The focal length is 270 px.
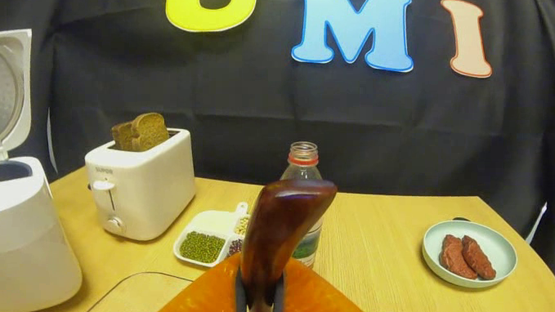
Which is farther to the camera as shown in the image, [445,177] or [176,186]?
[445,177]

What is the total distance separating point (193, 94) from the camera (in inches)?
27.61

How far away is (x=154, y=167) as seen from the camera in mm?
373

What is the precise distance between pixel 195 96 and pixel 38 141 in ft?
2.065

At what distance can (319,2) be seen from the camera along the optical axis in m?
0.606

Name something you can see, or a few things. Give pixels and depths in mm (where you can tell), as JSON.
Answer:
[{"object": "clear bottle", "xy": [302, 167]}, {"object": "small divided dish", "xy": [210, 242], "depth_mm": 393}, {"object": "pale plate", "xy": [488, 246]}, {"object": "white toaster", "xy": [140, 189], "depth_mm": 349}, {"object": "wooden spoon", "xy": [278, 229], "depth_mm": 91}, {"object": "wooden worktop", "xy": [386, 251], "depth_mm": 403}]

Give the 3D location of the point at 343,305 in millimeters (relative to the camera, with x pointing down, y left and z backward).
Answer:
(70, -29, -90)

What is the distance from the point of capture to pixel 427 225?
467 mm

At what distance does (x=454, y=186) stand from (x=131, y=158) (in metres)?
0.840

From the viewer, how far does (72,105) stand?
683mm

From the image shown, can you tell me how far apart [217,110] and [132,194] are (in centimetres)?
42.6

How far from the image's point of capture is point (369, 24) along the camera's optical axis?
1.996 ft

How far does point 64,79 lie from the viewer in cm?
64.7

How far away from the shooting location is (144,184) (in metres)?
0.354

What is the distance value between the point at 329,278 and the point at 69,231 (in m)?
0.462

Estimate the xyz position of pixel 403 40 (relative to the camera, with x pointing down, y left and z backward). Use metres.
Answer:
(-0.355, -0.359, -0.606)

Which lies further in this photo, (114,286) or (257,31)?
(257,31)

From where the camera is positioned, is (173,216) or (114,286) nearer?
(114,286)
